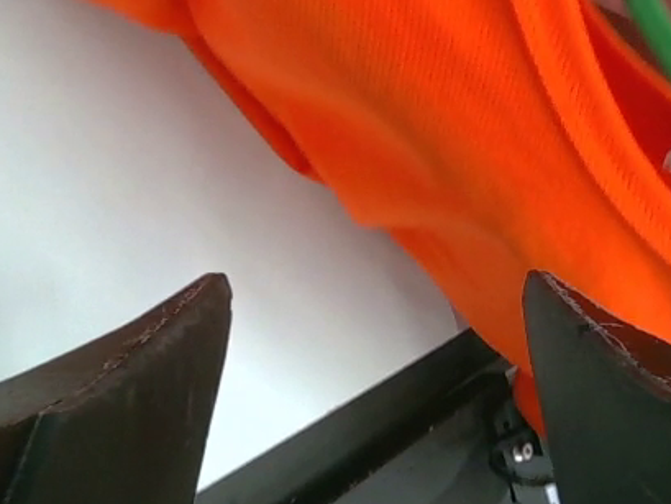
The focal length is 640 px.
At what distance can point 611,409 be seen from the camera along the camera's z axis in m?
0.094

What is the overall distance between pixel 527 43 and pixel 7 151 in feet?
0.691

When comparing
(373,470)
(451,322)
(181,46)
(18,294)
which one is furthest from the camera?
(451,322)

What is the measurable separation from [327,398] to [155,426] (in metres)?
0.247

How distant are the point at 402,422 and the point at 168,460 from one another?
0.288 metres

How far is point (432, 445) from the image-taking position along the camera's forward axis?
38.7 centimetres

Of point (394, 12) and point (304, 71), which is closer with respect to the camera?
point (394, 12)

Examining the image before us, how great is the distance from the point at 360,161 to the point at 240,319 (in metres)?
0.127

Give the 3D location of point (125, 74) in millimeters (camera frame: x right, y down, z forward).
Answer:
(-96, -82, 298)

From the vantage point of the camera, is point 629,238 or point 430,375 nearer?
point 629,238

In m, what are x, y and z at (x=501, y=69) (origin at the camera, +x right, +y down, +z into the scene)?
(0.044, -0.048, 0.165)

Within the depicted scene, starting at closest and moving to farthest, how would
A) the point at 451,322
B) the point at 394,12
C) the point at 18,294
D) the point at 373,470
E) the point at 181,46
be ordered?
the point at 394,12, the point at 18,294, the point at 181,46, the point at 373,470, the point at 451,322

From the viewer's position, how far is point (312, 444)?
342 millimetres

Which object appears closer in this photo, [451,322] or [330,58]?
[330,58]

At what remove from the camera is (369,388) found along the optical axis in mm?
368

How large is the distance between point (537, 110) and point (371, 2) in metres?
0.054

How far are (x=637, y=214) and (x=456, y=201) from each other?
0.180 ft

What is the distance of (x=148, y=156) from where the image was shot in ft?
0.987

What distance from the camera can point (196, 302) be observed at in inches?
5.00

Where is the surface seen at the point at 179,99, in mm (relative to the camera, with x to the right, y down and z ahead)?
(-75, -74, 313)

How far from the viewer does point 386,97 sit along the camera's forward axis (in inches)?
7.04

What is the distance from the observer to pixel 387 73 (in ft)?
0.564

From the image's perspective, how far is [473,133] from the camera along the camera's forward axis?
17.8 cm
